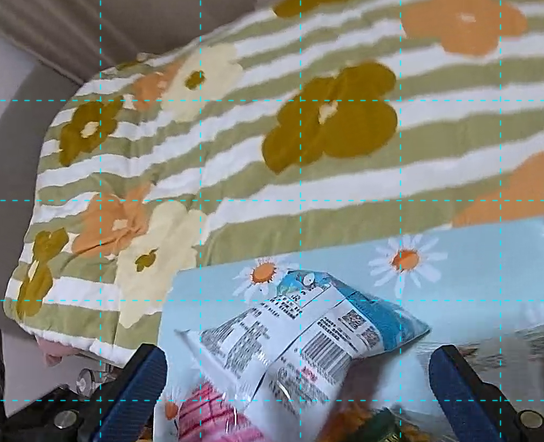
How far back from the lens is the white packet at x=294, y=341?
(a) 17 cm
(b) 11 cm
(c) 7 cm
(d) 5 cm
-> (a)
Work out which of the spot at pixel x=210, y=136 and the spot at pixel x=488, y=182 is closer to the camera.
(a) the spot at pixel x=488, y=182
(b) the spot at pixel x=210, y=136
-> (a)
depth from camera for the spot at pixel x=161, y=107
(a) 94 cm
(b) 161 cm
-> (a)
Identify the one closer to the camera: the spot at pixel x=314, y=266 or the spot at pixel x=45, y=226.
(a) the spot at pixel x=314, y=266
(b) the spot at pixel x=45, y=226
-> (a)
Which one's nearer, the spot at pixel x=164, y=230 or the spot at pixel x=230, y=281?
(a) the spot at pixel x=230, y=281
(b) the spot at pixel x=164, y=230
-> (a)
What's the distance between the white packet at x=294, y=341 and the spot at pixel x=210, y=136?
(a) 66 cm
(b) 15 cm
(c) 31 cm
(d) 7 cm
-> (a)
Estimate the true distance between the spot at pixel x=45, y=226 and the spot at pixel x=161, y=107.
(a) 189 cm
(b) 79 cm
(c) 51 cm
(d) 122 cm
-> (c)
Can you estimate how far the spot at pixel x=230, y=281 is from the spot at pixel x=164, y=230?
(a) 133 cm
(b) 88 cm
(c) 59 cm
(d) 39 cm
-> (d)
